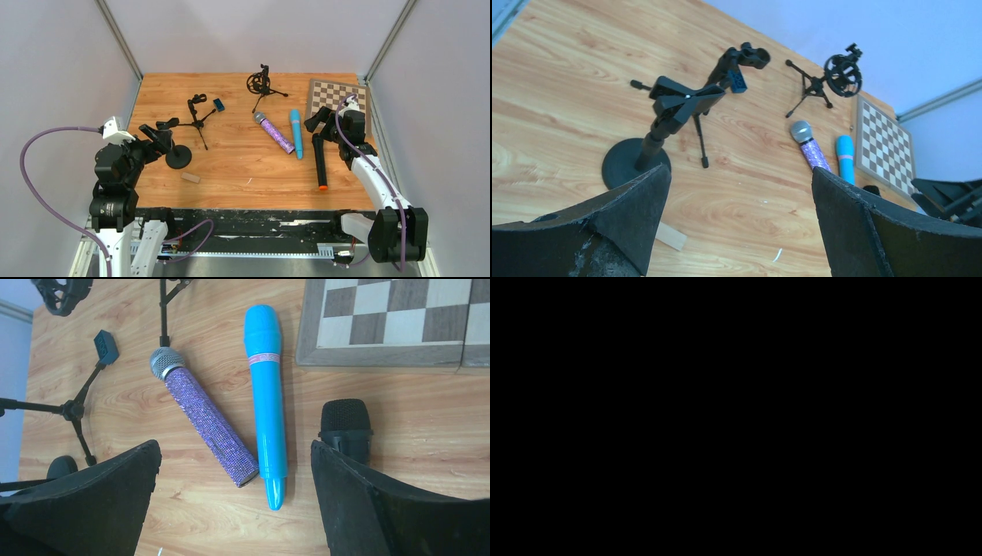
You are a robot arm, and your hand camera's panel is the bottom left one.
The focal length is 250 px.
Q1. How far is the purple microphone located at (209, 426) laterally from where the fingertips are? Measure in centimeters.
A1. left: 3.6cm

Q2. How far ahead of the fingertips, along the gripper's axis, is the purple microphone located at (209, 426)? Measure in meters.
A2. roughly 0.106m

